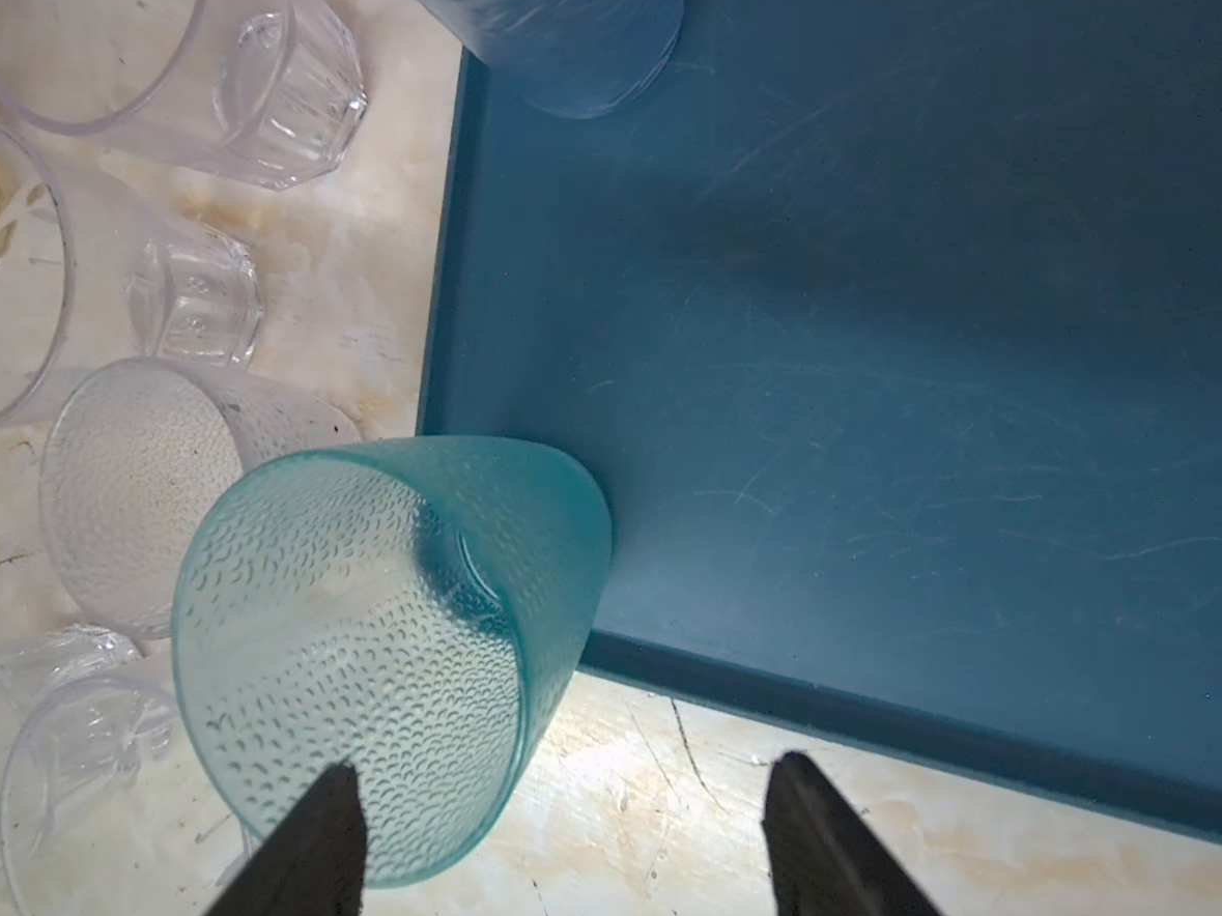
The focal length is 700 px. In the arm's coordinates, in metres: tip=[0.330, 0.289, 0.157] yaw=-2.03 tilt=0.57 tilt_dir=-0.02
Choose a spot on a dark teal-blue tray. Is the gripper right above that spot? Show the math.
Dark teal-blue tray: at (1106, 293)
Spot straight below the gripper: (682, 593)
Gap right in the image: about 0.120 m
Gap up in the image: about 0.087 m
Image right, in the arm's axes = (cos(yaw), sin(yaw)) = (cos(-2.03), sin(-2.03)) = (-0.443, -0.896)
Image up, in the arm's axes = (-sin(yaw), cos(yaw)) = (0.896, -0.443)
Move = gap right * image right + gap up * image up = 0.120 * (-0.443, -0.896) + 0.087 * (0.896, -0.443) = (0.025, -0.146) m
Goal = tip + move = (0.330, 0.289) + (0.025, -0.146) = (0.355, 0.143) m
Length of the move = sqrt(0.025^2 + (-0.146)^2) = 0.148 m
Lined up (within 0.02 m)? 0.148 >= 0.02, so no
